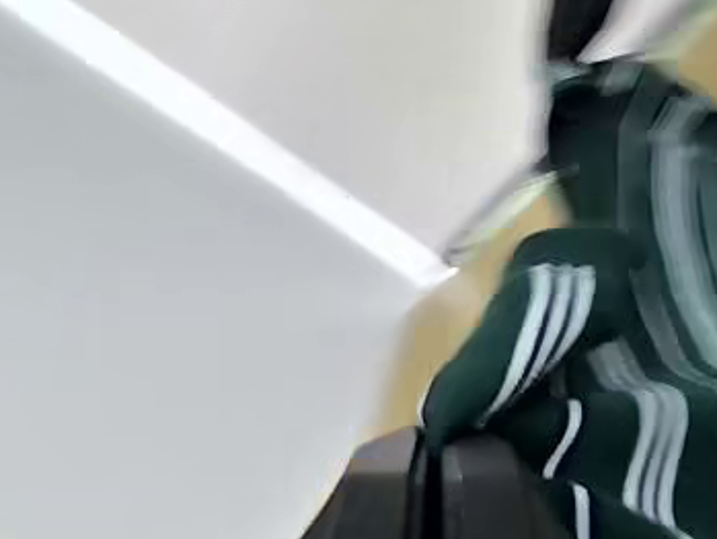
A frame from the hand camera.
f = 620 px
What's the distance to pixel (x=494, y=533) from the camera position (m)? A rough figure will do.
0.06
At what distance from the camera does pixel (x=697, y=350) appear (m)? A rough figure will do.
0.15
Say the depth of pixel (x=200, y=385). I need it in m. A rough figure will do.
0.73
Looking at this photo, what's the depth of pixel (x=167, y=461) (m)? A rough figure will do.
0.66
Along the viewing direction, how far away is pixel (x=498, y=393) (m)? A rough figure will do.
0.09
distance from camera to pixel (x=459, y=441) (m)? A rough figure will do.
0.08
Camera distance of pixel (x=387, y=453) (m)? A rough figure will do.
0.08
